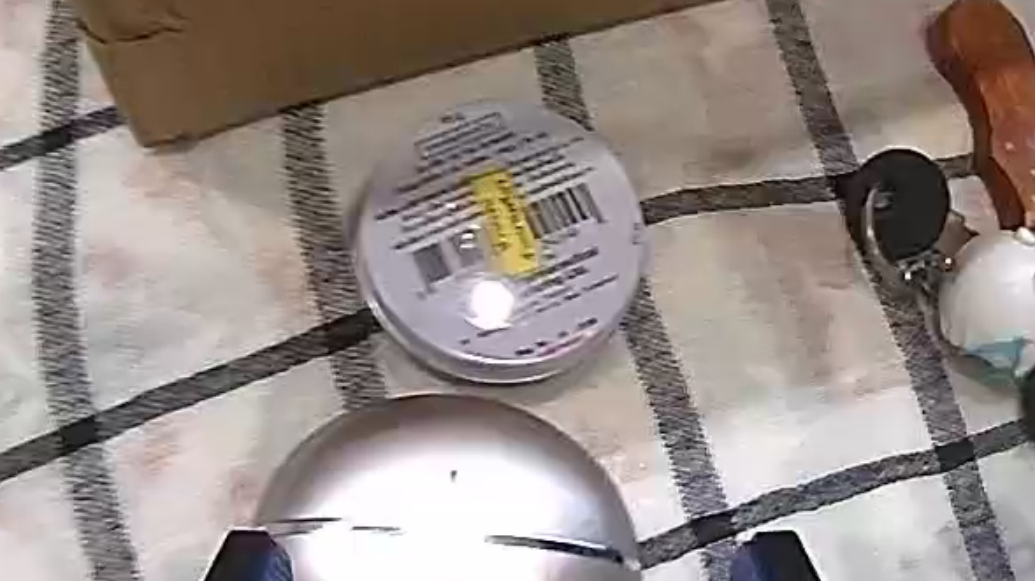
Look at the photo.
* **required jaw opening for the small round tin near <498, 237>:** 5 centimetres
